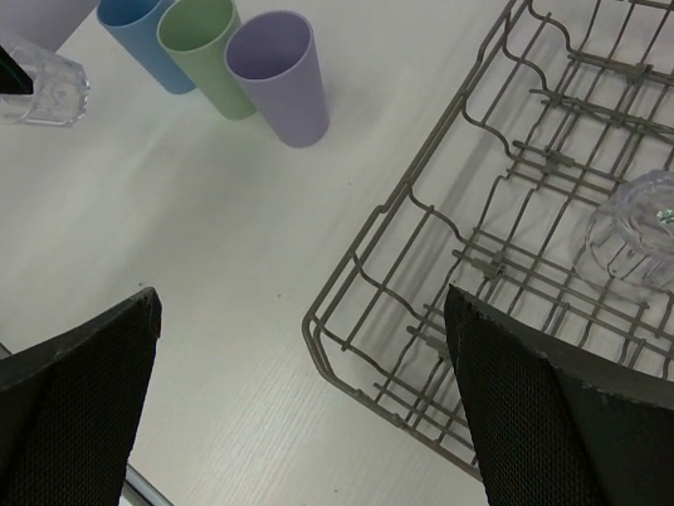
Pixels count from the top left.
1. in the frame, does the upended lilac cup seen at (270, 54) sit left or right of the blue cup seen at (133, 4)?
Right.
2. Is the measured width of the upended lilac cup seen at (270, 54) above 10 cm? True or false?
False.
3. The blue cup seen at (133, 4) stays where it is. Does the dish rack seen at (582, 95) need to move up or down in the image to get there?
Up.
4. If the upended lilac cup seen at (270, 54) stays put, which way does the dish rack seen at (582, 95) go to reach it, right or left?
Left.
